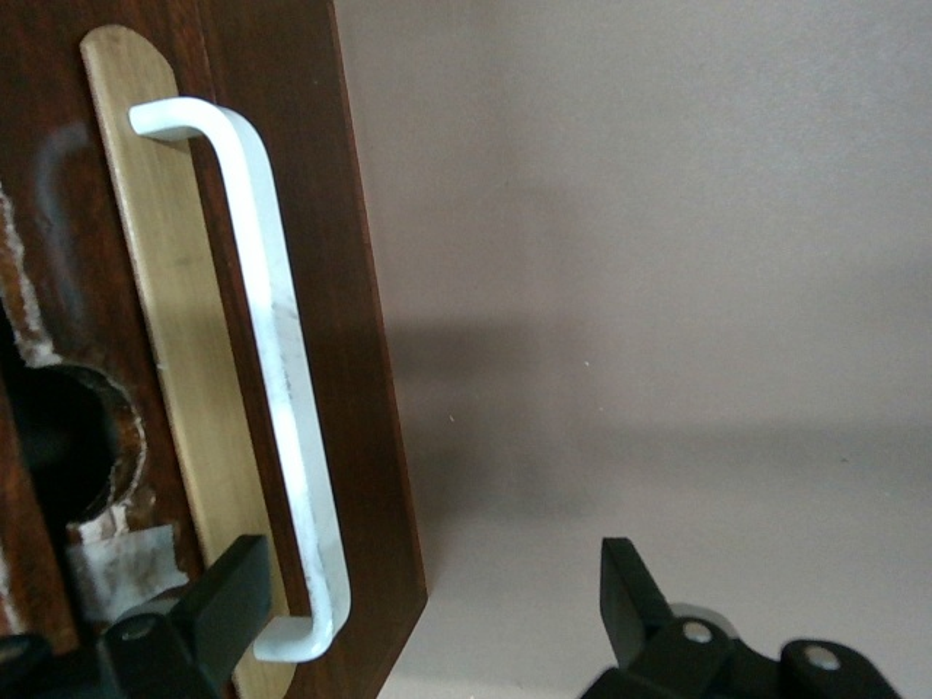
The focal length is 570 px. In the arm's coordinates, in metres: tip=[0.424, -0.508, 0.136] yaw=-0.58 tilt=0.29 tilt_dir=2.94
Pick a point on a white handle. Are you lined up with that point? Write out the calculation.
White handle: at (293, 640)
Where the gripper would land: (525, 418)
Error right in the image ~ -0.042 m
Error up in the image ~ -0.024 m
Image right, in the arm's axes = (cos(yaw), sin(yaw)) = (cos(-0.58), sin(-0.58)) = (0.836, -0.548)
Image up, in the arm's axes = (-sin(yaw), cos(yaw)) = (0.548, 0.836)
Move = error right * image right + error up * image up = -0.042 * (0.836, -0.548) + (-0.024) * (0.548, 0.836) = (-0.048, 0.003) m
Goal = tip + move = (0.424, -0.508) + (-0.048, 0.003) = (0.376, -0.505) m
Distance to move = sqrt((-0.048)**2 + 0.003**2) = 0.048 m
Lined up (within 0.02 m)? 0.048 >= 0.02, so no
